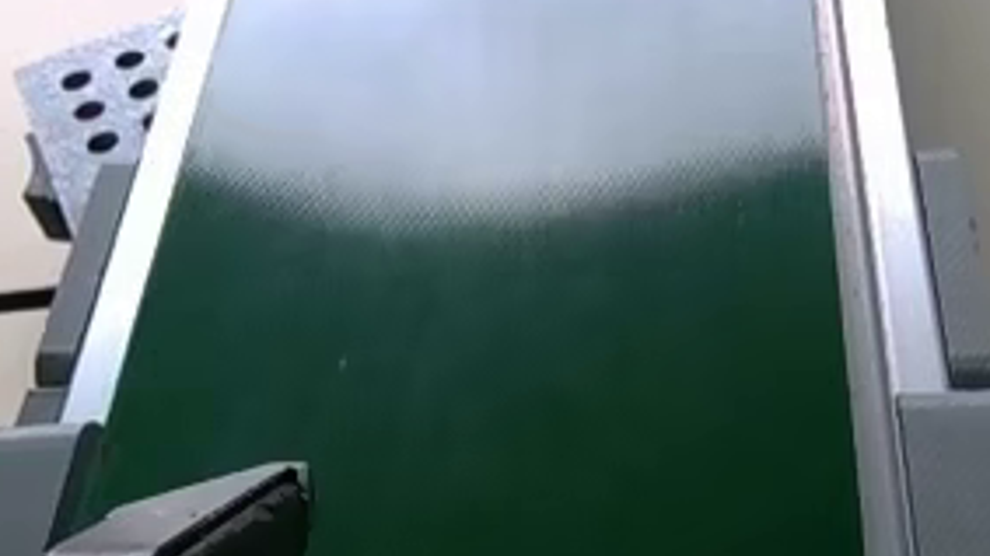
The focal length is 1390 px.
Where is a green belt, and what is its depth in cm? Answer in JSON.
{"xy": [495, 260], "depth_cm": 15.3}
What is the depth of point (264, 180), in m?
0.163
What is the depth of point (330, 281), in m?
0.154
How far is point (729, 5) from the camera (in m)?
0.171
